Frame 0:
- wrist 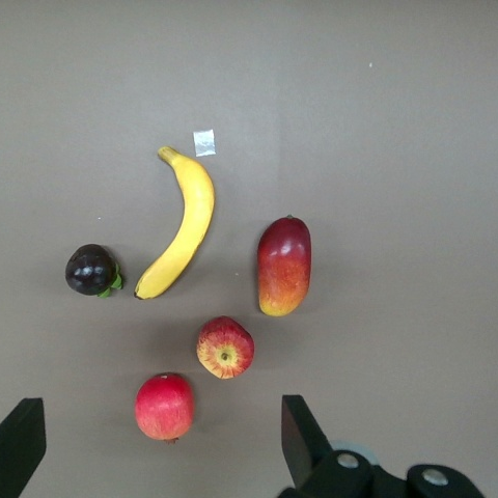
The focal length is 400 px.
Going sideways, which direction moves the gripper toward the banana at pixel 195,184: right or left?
right

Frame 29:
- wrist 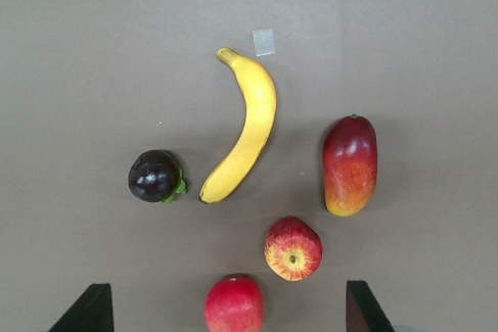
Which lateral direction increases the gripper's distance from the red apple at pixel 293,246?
left

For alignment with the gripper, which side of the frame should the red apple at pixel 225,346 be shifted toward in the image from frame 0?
left

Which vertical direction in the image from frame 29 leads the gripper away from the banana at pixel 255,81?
down

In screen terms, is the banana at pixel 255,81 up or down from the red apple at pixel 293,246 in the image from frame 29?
up

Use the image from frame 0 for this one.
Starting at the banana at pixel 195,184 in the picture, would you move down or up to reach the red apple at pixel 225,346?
down

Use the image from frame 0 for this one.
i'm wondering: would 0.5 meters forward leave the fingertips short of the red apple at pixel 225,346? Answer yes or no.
No.

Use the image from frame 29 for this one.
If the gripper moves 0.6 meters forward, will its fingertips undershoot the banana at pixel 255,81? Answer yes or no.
No.

